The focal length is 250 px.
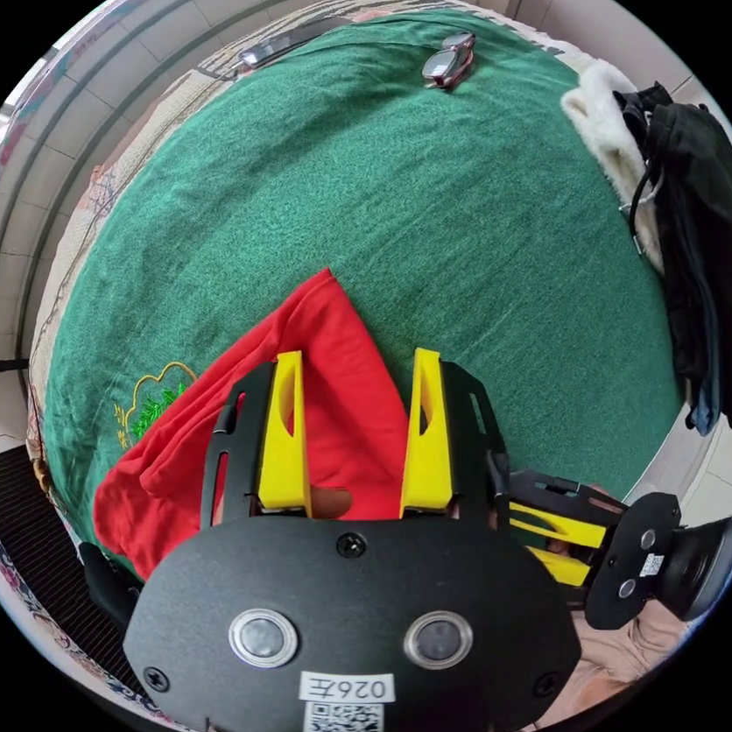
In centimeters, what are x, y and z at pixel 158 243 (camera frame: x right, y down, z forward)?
(-21.7, -12.6, 18.1)

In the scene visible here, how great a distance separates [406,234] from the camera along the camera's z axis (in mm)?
176

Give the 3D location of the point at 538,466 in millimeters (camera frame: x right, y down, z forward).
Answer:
(166, 97, 191)

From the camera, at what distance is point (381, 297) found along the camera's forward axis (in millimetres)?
183

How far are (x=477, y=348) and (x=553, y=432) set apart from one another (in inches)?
4.61

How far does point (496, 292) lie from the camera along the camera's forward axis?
7.01 inches

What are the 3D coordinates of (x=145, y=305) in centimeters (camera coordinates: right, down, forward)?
(-24.0, -6.4, 19.7)

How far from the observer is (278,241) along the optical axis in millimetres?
182

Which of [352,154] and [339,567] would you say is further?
[352,154]

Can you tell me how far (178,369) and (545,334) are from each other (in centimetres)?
34.6

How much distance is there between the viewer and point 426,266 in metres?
0.178

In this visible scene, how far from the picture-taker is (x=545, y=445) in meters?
0.189

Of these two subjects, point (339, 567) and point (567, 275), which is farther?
point (567, 275)

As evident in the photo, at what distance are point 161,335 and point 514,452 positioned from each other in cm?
36.4

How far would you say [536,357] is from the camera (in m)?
0.182

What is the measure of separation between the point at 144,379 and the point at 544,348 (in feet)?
1.342

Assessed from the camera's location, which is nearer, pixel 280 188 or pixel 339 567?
pixel 339 567

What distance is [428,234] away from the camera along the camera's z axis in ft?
0.575

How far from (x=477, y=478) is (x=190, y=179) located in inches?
12.81

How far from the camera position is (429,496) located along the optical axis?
6.5 cm

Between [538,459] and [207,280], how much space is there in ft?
1.150
